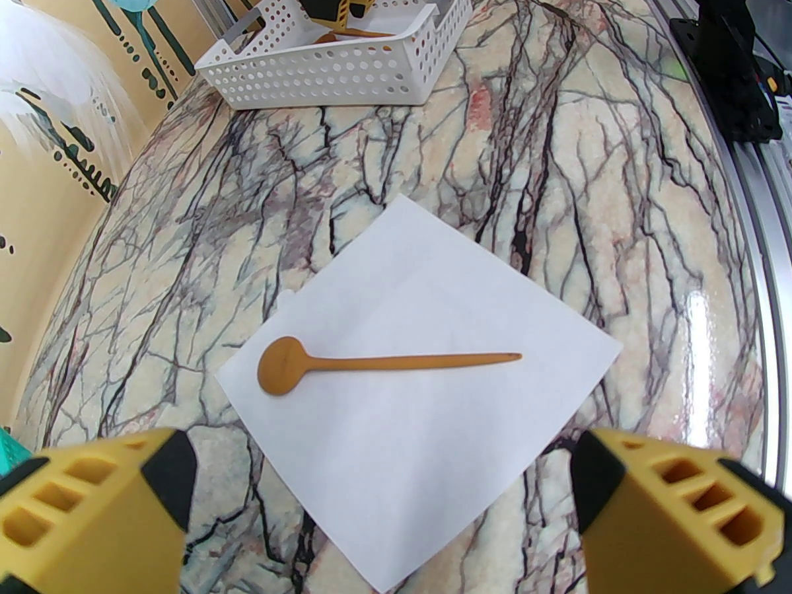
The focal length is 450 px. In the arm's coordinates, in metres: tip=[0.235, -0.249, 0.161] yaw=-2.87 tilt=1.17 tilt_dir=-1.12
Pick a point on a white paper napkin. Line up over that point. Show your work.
White paper napkin: pixel (394, 458)
Where the gripper would land: (473, 489)
Gap right in the picture ≈ -0.043 m
Gap up in the picture ≈ 0.023 m
Picture right, in the arm's axes = (cos(yaw), sin(yaw)) = (cos(-2.87), sin(-2.87)) = (-0.963, -0.268)
Picture up, in the arm's axes = (-sin(yaw), cos(yaw)) = (0.268, -0.963)
Move = gap right * picture right + gap up * picture up = -0.043 * (-0.963, -0.268) + 0.023 * (0.268, -0.963) = (0.048, -0.011) m
Target = tip + move = (0.235, -0.249) + (0.048, -0.011) = (0.283, -0.260) m
Length of the move = sqrt(0.048^2 + (-0.011)^2) = 0.049 m
Lined up already (within 0.02 m)? 0.049 >= 0.02, so no
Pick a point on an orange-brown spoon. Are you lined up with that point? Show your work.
Orange-brown spoon: pixel (283, 365)
Where the gripper would land: (473, 489)
Gap right in the picture ≈ -0.113 m
Gap up in the picture ≈ 0.089 m
Picture right, in the arm's axes = (cos(yaw), sin(yaw)) = (cos(-2.87), sin(-2.87)) = (-0.963, -0.268)
Picture up, in the arm's axes = (-sin(yaw), cos(yaw)) = (0.268, -0.963)
Move = gap right * picture right + gap up * picture up = -0.113 * (-0.963, -0.268) + 0.089 * (0.268, -0.963) = (0.133, -0.055) m
Target = tip + move = (0.235, -0.249) + (0.133, -0.055) = (0.368, -0.304) m
Length of the move = sqrt(0.133^2 + (-0.055)^2) = 0.144 m
Lined up (within 0.02 m)? 0.144 >= 0.02, so no
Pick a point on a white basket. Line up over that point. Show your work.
White basket: pixel (436, 2)
Where the gripper would land: (473, 489)
Gap right in the picture ≈ 0.044 m, after correcting for the viewing angle (in raw pixels, the point is left of the landing spot)
Gap up in the picture ≈ 0.369 m
Picture right, in the arm's axes = (cos(yaw), sin(yaw)) = (cos(-2.87), sin(-2.87)) = (-0.963, -0.268)
Picture up, in the arm's axes = (-sin(yaw), cos(yaw)) = (0.268, -0.963)
Move = gap right * picture right + gap up * picture up = 0.044 * (-0.963, -0.268) + 0.369 * (0.268, -0.963) = (0.057, -0.367) m
Target = tip + move = (0.235, -0.249) + (0.057, -0.367) = (0.292, -0.616) m
Length of the move = sqrt(0.057^2 + (-0.367)^2) = 0.371 m
Lined up already (within 0.02 m)? 0.371 >= 0.02, so no
